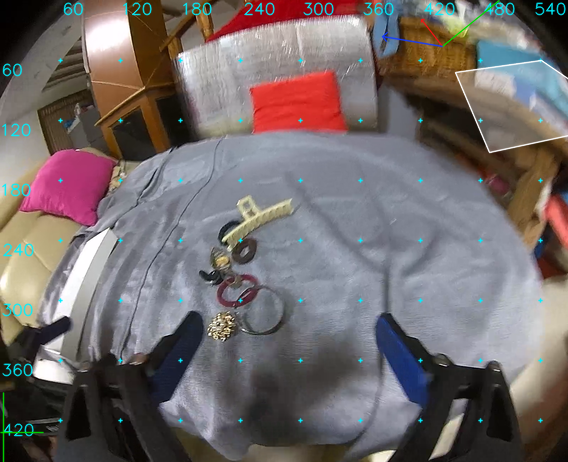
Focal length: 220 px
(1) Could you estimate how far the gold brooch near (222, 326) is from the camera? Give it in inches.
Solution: 9.4 inches.
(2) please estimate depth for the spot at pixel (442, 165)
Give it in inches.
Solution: 17.6 inches.
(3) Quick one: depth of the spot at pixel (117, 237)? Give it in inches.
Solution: 18.5 inches.
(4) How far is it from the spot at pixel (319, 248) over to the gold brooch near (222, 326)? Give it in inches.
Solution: 6.4 inches.
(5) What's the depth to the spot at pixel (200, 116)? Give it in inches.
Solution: 38.2 inches.
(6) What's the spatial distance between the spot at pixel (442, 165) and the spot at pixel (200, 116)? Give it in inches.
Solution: 45.6 inches.
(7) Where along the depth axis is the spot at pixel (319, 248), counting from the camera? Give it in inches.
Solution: 11.8 inches.
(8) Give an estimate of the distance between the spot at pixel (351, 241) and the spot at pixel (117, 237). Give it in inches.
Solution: 23.0 inches.
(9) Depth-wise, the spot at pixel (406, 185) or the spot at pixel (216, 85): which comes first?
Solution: The spot at pixel (406, 185).
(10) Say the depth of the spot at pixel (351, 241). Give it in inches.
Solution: 11.8 inches.
